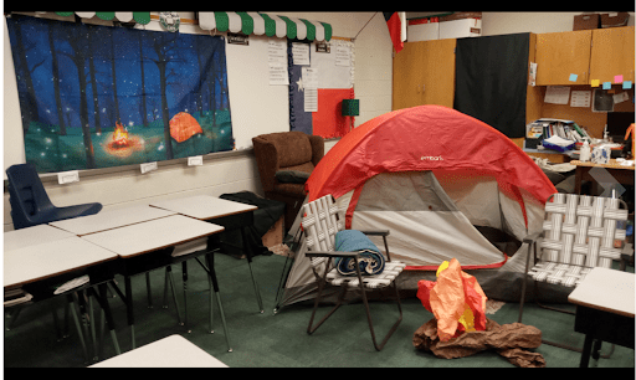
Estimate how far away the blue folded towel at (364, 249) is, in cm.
298.0
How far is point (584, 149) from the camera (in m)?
4.152
